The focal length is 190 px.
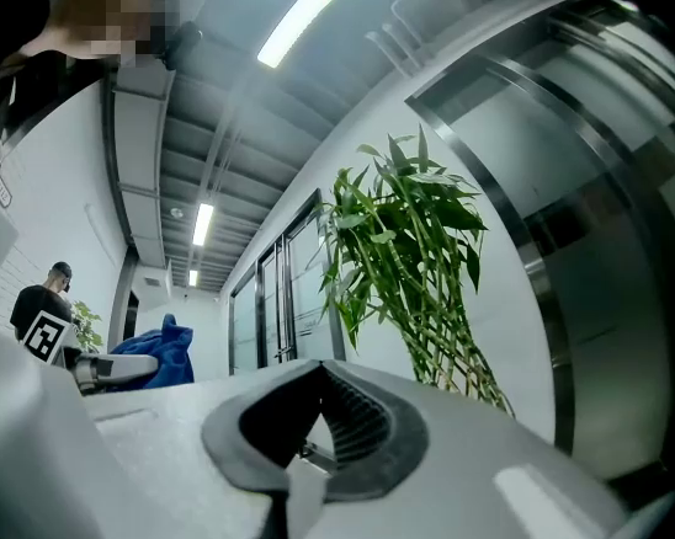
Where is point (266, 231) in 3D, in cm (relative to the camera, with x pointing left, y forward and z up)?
(118.3, 293.6, 63.4)

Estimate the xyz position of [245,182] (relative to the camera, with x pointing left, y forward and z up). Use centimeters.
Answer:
(134.0, 239.6, 129.2)

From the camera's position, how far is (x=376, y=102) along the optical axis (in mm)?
1403

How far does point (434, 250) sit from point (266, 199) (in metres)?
2.925

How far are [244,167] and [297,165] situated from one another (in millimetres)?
738

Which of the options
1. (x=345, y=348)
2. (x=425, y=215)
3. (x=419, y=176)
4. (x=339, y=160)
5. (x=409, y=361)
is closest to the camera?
(x=419, y=176)

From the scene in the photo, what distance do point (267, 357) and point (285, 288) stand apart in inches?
42.62

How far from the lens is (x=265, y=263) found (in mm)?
2881

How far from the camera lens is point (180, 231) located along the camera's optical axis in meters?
2.881

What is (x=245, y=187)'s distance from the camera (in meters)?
2.471

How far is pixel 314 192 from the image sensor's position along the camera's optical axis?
1885 millimetres

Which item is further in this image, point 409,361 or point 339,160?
point 339,160

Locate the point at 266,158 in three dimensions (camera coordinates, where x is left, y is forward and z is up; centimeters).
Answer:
(90.2, 208.8, 145.5)

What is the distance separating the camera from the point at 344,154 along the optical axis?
5.403 feet

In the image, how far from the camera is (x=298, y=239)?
84.79 inches

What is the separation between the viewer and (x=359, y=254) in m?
0.612

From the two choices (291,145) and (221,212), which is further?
(221,212)

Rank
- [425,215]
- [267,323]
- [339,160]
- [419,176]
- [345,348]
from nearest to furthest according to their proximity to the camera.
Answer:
[419,176] → [425,215] → [345,348] → [339,160] → [267,323]

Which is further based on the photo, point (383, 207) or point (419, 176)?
point (383, 207)

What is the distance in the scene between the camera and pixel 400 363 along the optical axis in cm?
93.0

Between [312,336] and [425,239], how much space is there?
146.0cm

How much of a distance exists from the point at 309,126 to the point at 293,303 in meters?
2.090

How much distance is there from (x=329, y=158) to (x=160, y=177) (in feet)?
7.939
